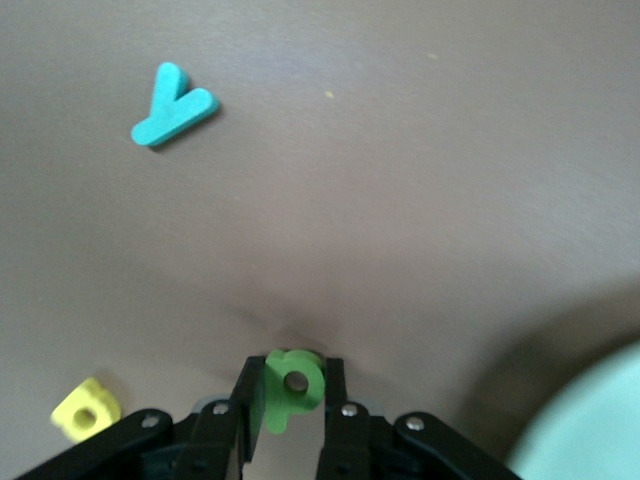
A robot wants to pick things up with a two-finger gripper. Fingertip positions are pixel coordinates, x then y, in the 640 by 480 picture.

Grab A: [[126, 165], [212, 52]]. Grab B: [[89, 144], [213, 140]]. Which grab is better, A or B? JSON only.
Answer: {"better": "A", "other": "slips"}

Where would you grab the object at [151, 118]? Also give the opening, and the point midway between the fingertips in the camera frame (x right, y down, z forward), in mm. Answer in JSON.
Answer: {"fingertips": [[123, 163], [234, 69]], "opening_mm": 59, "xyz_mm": [-57, -48, 151]}

